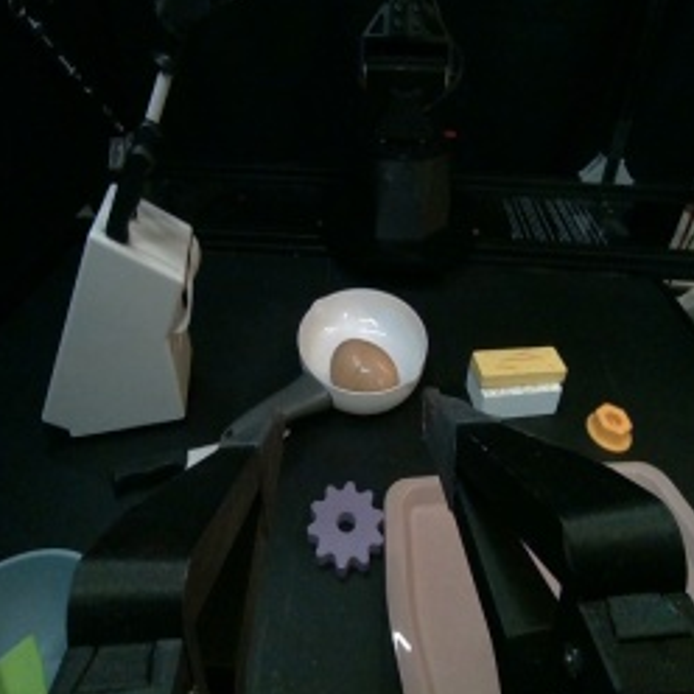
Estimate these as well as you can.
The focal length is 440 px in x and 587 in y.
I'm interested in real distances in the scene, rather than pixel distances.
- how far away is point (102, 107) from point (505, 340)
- roughly 0.565 m
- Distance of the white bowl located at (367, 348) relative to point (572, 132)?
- roughly 0.475 m
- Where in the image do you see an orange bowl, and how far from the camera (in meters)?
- not in frame
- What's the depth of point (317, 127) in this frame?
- roughly 0.668 m
